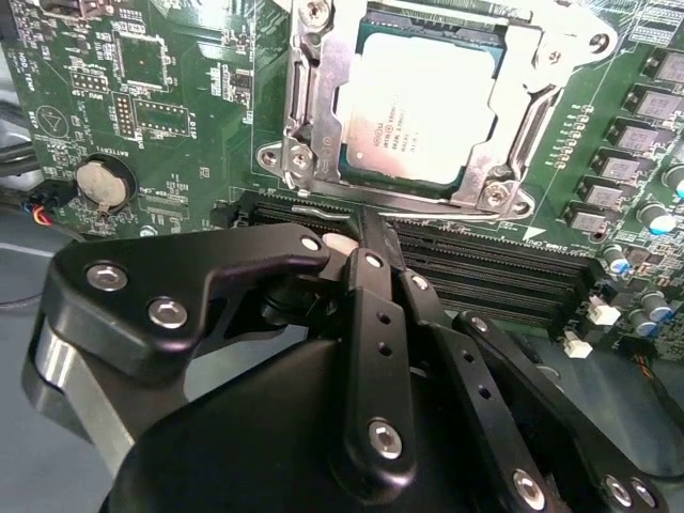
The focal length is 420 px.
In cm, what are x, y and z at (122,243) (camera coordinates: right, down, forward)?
(-4.1, -0.2, 7.9)

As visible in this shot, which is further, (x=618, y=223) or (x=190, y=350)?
(x=618, y=223)

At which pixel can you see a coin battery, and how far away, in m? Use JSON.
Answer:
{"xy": [102, 185], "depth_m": 0.168}

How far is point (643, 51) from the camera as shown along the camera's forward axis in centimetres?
12.2

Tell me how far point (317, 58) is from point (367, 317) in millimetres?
86

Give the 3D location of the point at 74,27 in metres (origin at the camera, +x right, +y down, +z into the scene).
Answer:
(-0.089, -0.076, 0.139)

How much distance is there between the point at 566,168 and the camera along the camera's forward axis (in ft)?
0.479

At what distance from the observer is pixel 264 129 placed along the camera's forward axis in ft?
0.499

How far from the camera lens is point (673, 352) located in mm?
190

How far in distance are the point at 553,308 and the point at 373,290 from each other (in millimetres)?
109

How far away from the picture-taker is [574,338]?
17.3 centimetres

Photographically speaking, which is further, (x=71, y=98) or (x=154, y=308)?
(x=71, y=98)

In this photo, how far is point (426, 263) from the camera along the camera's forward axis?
0.578ft

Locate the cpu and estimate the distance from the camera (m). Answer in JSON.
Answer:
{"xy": [422, 112], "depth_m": 0.133}

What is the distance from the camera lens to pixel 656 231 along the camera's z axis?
0.479ft

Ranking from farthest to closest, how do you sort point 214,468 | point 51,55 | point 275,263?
point 51,55 → point 275,263 → point 214,468

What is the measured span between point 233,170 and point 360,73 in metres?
0.063

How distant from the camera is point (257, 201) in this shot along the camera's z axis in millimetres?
164

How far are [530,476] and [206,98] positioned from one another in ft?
0.472
